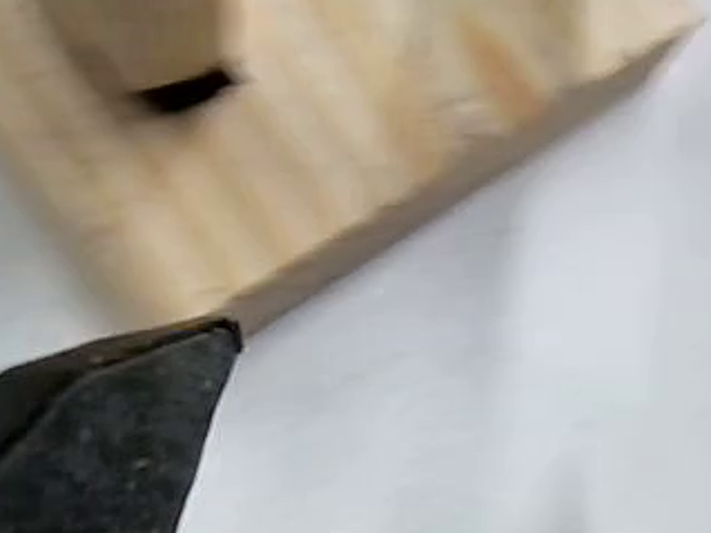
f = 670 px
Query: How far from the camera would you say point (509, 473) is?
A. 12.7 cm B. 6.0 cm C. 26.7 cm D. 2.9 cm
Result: A
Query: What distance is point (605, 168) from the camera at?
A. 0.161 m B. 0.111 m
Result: A
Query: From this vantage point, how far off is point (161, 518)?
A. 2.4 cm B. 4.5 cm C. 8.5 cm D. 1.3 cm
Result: C
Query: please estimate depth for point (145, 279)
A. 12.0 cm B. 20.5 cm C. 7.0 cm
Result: A
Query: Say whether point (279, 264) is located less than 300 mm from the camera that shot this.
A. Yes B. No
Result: A
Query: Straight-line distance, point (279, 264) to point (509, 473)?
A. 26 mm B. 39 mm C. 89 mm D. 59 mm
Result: D
